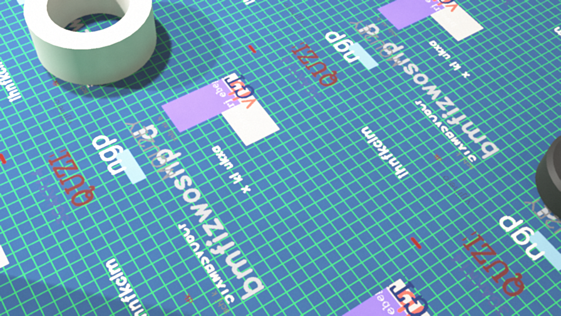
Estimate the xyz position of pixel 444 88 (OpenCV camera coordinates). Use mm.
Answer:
(158, -67, 667)

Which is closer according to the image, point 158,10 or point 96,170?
point 96,170

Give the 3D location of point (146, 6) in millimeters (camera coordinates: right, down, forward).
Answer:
(-124, -140, 642)

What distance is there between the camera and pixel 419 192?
59.7 cm

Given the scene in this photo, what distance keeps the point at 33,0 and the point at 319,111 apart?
0.928 ft

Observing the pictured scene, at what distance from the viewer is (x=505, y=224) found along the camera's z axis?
583 millimetres

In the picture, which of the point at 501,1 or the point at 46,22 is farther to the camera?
the point at 501,1

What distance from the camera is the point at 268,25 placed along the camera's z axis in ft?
2.31

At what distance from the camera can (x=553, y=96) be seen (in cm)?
66.8

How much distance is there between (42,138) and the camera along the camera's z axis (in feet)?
2.00

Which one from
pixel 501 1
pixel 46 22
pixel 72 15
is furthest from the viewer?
pixel 501 1

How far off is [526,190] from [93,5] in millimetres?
449

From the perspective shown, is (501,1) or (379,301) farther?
(501,1)

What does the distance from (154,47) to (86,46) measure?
84mm

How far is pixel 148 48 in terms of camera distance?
66.0 cm

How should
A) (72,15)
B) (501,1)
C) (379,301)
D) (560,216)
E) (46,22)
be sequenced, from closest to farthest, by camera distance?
(379,301)
(560,216)
(46,22)
(72,15)
(501,1)

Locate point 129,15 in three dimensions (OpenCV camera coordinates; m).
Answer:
(-0.138, -0.130, 0.635)

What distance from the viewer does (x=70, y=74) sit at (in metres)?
0.64

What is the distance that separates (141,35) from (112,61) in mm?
36

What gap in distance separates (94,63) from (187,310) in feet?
0.80

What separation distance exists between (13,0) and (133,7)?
15.3 cm

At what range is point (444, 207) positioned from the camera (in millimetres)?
590

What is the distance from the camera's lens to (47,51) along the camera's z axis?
2.048ft
